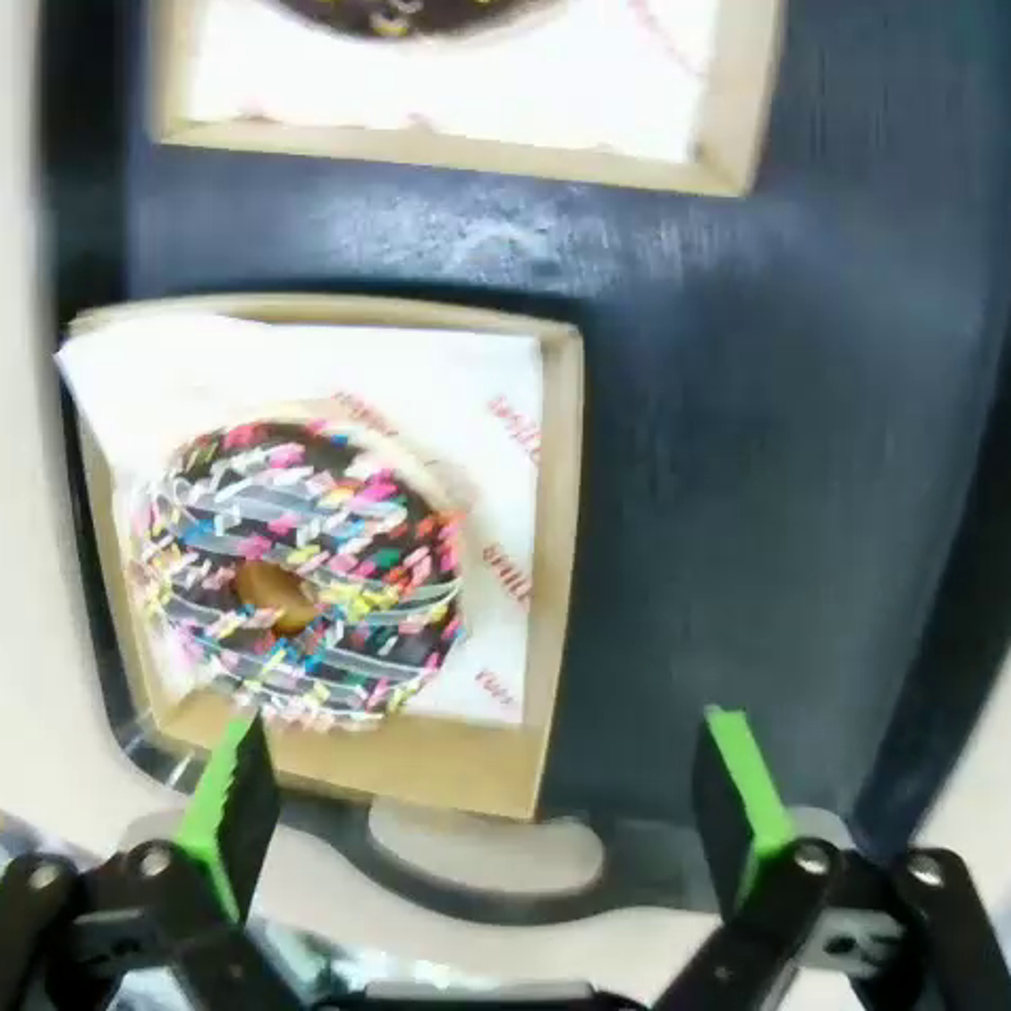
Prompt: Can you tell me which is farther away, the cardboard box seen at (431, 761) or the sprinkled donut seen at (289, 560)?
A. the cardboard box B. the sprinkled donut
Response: A

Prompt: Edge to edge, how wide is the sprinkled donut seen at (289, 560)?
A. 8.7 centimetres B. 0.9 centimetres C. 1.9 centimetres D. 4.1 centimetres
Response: A

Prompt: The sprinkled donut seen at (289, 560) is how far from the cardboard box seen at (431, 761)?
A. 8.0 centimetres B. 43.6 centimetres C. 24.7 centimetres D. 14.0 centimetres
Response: A

